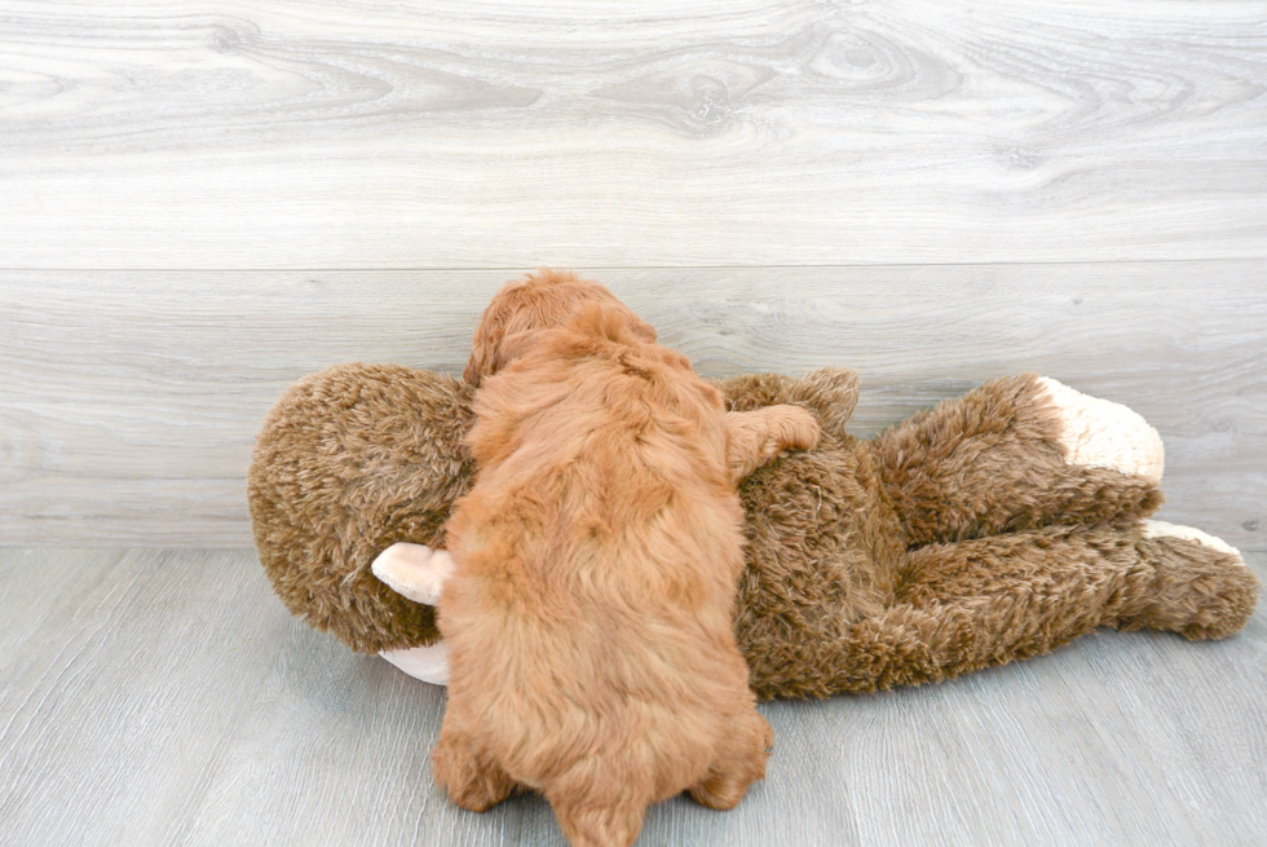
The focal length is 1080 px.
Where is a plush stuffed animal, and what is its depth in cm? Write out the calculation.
Location: (816, 528)
Endpoints: (250, 497), (1235, 551)
Apparent span = √((1235 − 250)² + (551 − 497)²) = 986 px
Physical span ≈ 70.0 cm
Distance from the camera = focal length × physical span / apparent span = 1080 × 70.0 / 986 = 76.7 cm
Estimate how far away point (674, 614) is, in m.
0.60
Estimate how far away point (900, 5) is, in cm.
78.6
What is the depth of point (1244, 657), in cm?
80.5
